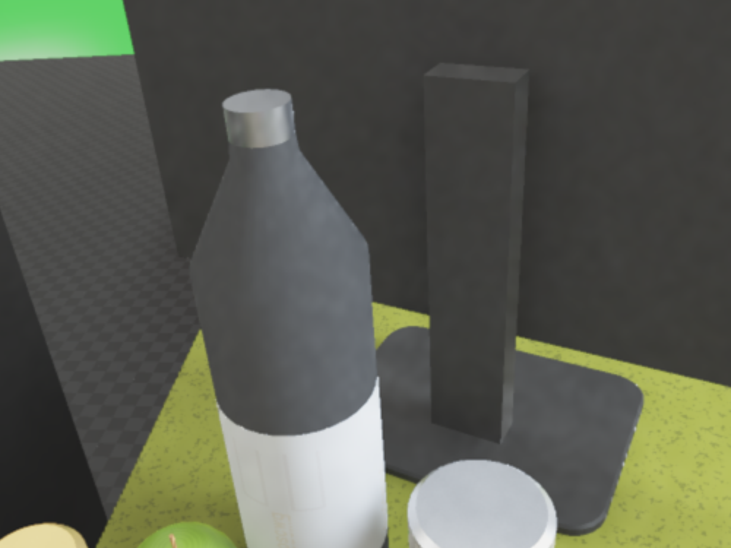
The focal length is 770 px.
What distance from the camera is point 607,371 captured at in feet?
2.116

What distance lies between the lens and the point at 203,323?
366 millimetres

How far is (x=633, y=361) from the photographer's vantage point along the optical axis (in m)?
0.510

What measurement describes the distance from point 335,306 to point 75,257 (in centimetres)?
237.3

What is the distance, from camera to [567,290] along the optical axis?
50.6cm

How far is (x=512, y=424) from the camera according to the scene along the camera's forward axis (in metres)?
0.584

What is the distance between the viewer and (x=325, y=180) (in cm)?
55.6

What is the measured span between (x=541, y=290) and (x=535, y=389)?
5.13 inches

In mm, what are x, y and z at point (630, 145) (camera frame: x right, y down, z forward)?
(150, -73, 441)

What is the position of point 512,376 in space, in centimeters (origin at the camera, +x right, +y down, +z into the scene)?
(10.5, 7.4, 55.6)

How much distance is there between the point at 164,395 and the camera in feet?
6.181

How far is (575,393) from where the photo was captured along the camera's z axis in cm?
60.9

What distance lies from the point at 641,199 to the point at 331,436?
0.228 m

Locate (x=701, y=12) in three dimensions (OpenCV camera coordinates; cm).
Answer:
(16.7, -13.1, 39.1)

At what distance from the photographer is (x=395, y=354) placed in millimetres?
666

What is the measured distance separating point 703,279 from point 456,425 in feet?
0.682
